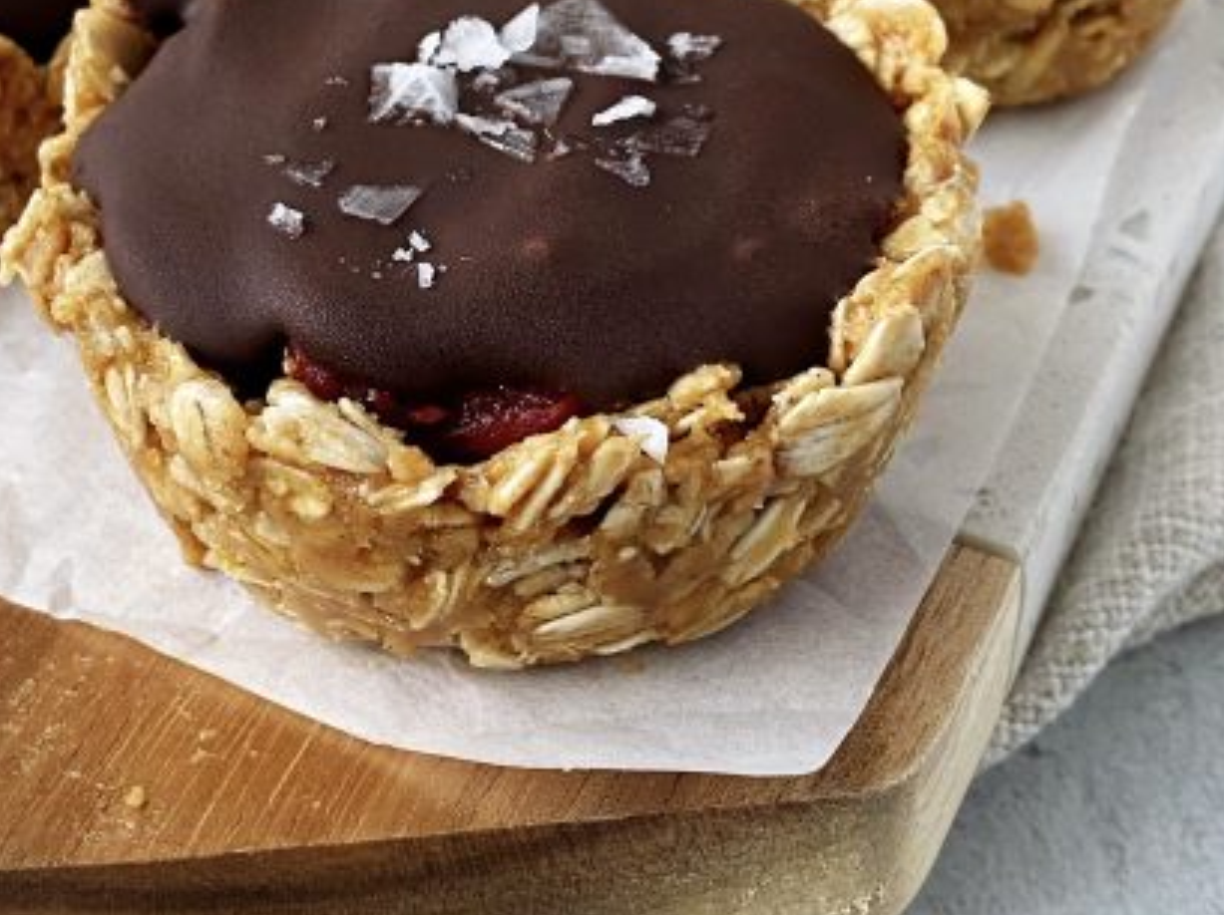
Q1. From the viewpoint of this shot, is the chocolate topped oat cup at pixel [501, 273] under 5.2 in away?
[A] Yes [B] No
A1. B

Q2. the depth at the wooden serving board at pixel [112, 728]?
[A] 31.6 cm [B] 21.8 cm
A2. A

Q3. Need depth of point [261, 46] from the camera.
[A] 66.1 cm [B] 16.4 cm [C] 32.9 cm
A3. C

